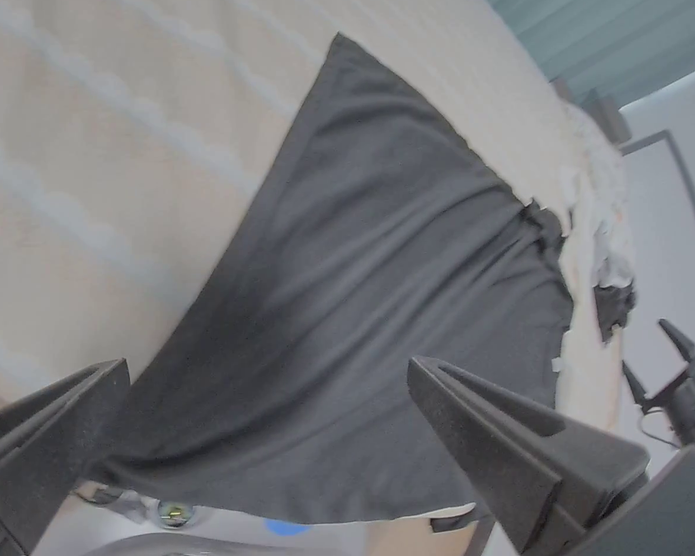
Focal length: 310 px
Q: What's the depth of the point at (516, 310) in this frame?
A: About 38.6 centimetres.
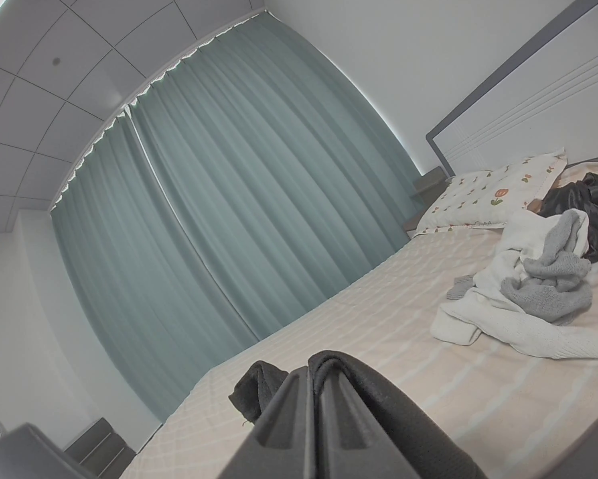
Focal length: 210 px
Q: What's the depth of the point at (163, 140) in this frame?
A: About 151.9 centimetres.
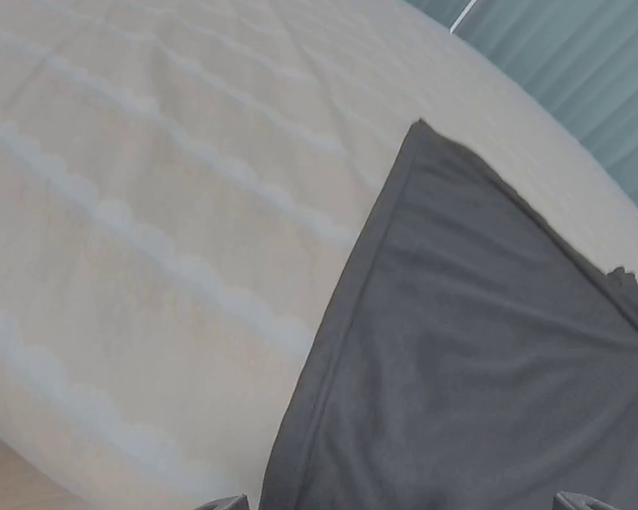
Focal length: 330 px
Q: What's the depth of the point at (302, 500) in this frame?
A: About 11.1 centimetres.
